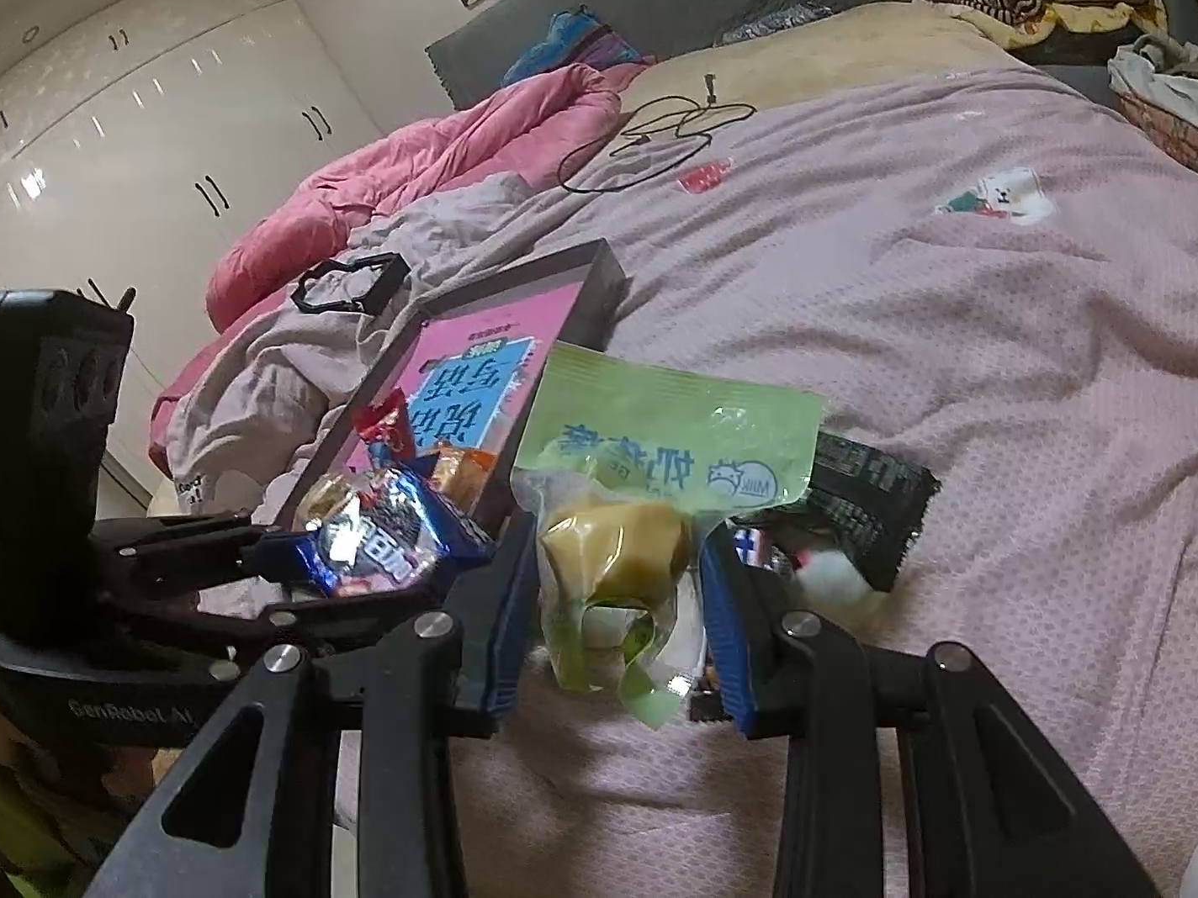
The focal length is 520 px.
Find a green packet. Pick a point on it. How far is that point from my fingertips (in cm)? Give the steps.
Where the fingertips would meet: pixel (623, 534), depth ≈ 12.9 cm
Green packet: pixel (707, 444), depth ≈ 13.1 cm
Ahead = object depth − fingertip depth = 13.1 − 12.9 = 0.2 cm
Right of the fingertips ≈ 2.1 cm
Down from the fingertips ≈ -2.3 cm
Total distance = √(ahead² + right² + down²) = √(0.2² + 2.1² + (-2.3)²) = 3.1 cm
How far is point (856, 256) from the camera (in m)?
0.277
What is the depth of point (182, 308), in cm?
165.4
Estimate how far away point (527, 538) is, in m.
0.107
